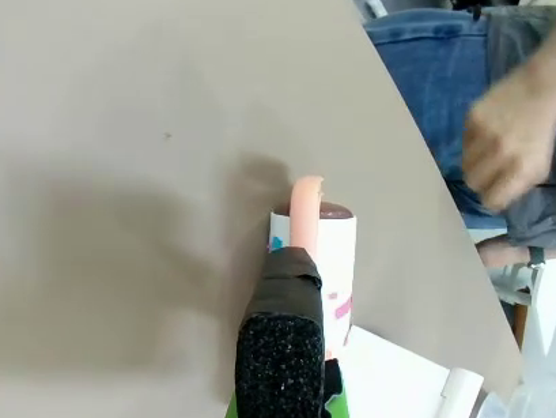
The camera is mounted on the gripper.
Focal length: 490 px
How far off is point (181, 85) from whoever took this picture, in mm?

205 millimeters

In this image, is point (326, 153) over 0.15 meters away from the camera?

Yes

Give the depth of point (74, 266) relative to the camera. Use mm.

177 millimeters

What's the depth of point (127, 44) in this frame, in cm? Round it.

18 centimeters

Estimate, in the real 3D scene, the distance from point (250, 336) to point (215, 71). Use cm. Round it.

15 centimeters

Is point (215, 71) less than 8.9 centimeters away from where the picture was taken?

No

